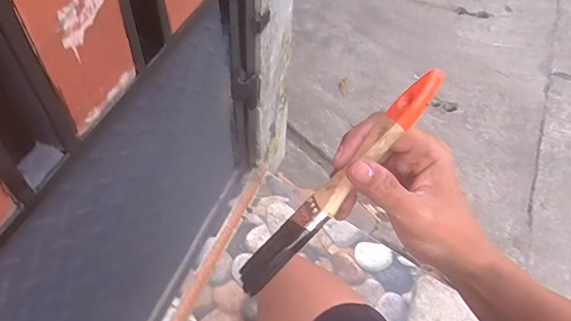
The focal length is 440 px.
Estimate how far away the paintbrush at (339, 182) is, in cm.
26.7
